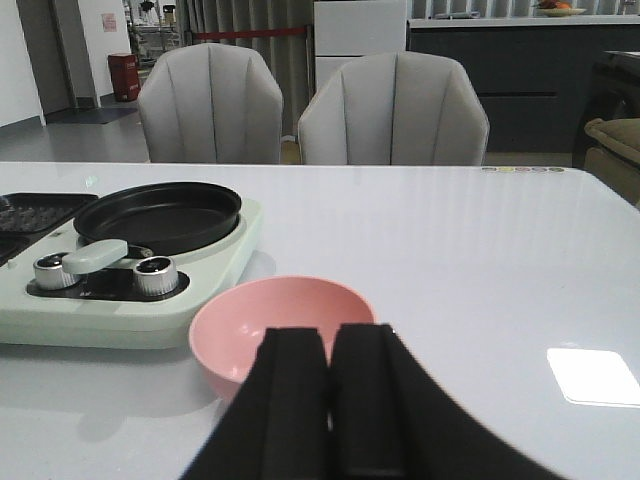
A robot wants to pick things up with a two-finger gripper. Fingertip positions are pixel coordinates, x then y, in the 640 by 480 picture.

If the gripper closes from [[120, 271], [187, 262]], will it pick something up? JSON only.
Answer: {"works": false, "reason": "misses"}

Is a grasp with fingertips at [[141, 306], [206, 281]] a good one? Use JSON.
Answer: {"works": false, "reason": "misses"}

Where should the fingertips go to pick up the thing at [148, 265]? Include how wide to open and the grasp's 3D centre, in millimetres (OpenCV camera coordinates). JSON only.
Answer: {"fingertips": [[120, 288], [191, 275]], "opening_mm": 54, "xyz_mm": [-130, 43, 399]}

